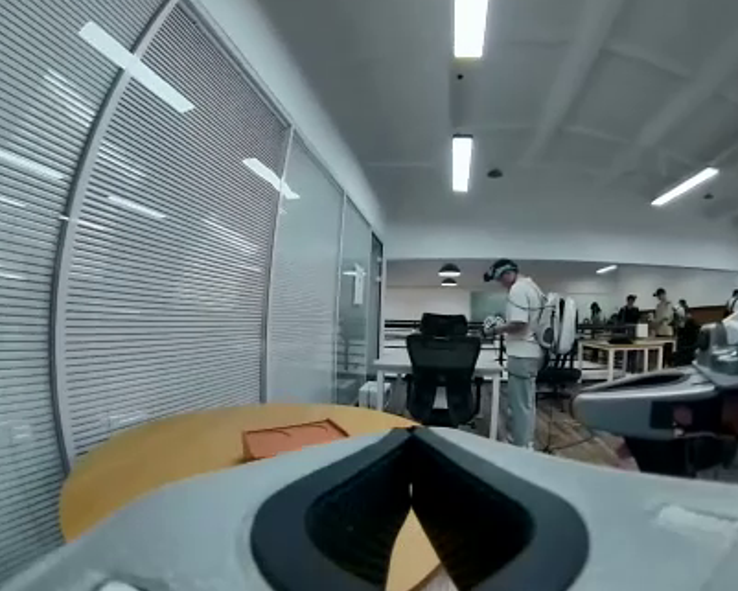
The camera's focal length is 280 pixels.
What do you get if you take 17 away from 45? 28
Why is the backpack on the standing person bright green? The backpack isn't green; it is white or light grey.
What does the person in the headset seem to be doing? Possibly controlling a robot remotely
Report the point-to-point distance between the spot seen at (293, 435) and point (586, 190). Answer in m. 5.8 m.
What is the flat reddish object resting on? A yellow-orange tabletop
